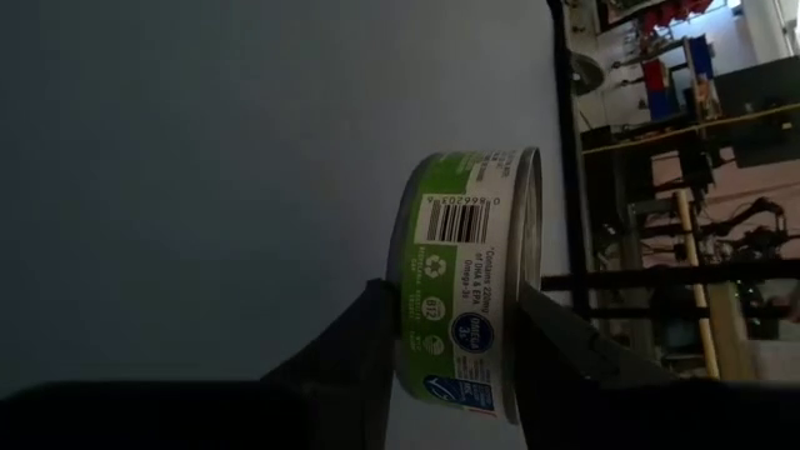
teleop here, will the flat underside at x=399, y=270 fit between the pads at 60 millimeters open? Yes
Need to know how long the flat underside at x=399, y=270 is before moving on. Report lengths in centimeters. About 7 centimeters, I think.
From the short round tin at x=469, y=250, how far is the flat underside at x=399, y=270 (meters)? 0.02 meters or so.
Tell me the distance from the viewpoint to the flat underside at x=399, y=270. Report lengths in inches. It's roughly 4 inches from the lens.
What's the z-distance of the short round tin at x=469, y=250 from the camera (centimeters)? The camera is 10 centimeters from the short round tin at x=469, y=250.
